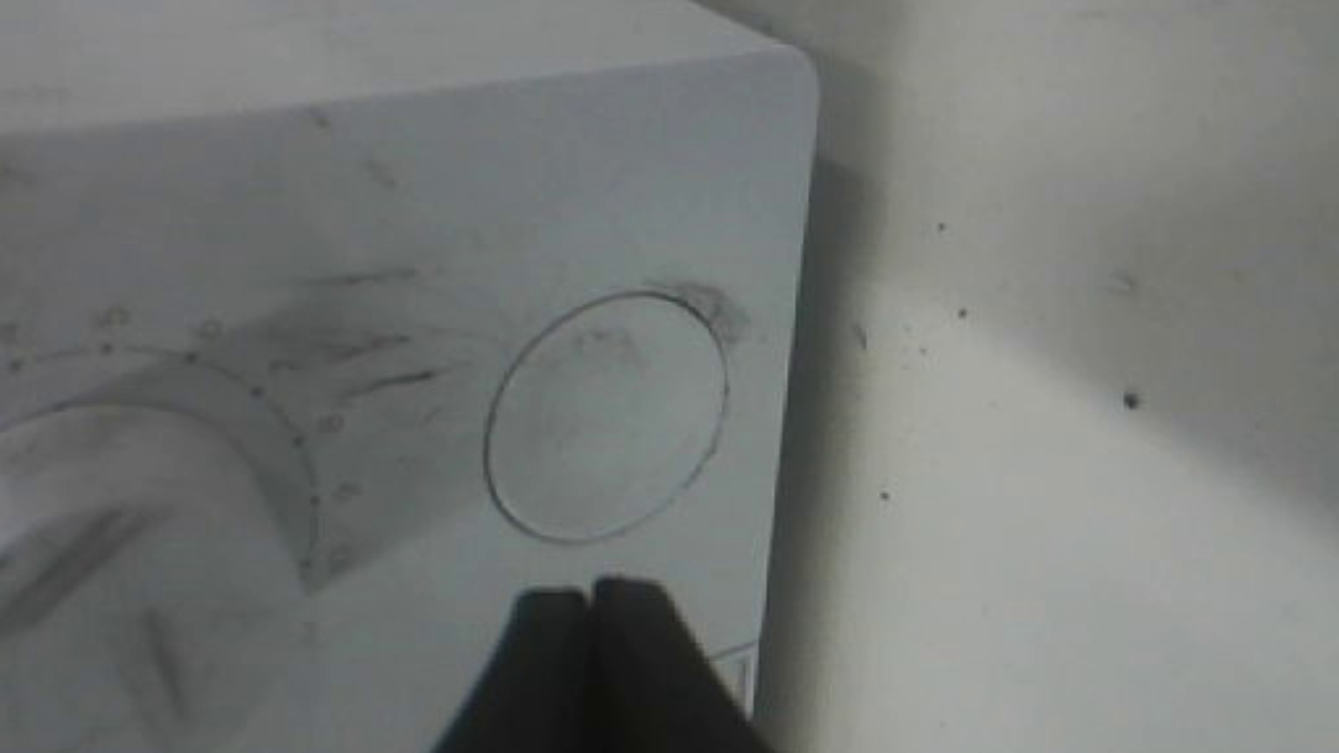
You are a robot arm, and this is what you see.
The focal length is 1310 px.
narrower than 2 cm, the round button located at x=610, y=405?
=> Nope
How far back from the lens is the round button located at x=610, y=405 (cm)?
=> 16.6
